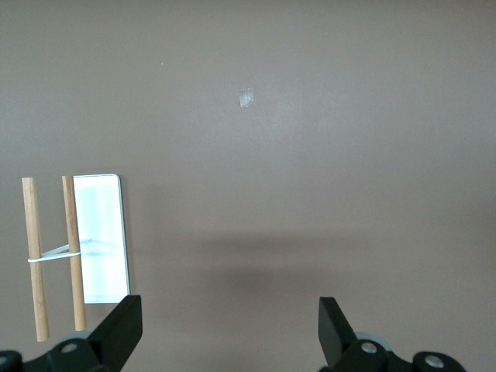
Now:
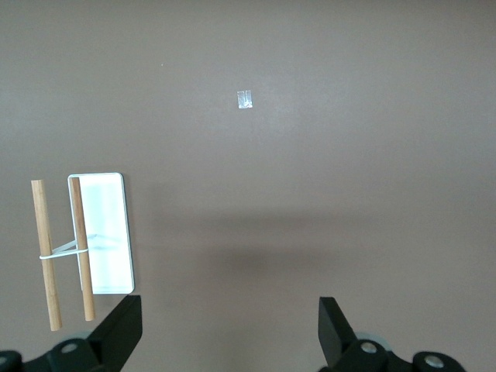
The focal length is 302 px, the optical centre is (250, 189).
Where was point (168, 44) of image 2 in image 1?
[169, 43]
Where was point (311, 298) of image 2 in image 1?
[317, 307]
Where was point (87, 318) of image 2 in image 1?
[78, 328]
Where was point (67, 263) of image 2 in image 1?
[57, 268]
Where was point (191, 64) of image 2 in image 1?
[192, 63]
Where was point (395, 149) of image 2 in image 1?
[403, 147]
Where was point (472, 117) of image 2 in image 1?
[483, 114]
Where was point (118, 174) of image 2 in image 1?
[115, 176]
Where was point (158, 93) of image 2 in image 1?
[158, 92]
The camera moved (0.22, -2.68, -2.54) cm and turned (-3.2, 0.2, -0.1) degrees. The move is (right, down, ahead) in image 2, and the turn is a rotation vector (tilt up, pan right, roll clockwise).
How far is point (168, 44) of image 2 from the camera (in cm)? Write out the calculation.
In image 1: (169, 43)
Lens distortion: small
Without the rotation = (169, 43) rotated by (3.2, -0.2, 0.1) degrees = (166, 21)
Shift in y = 21 - 44 = -23 px
Pixels from centre = 21 - 189 = -168 px
Depth = (focal length * move down - pixels from centre * move ahead) / shift = (302 * (-2.68) - (-168) * (-2.54)) / (-23) = (-809.36 - 426.72) / (-23) = -1236.08 / (-23) = 53.7 cm
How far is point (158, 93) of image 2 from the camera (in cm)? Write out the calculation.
In image 1: (158, 92)
Lens distortion: small
Without the rotation = (158, 92) rotated by (3.2, -0.2, 0.1) degrees = (155, 73)
Shift in y = 73 - 93 = -20 px
Pixels from centre = 73 - 189 = -116 px
Depth = (focal length * move down - pixels from centre * move ahead) / shift = (302 * (-2.68) - (-116) * (-2.54)) / (-20) = (-809.36 - 294.64) / (-20) = -1104 / (-20) = 55.2 cm
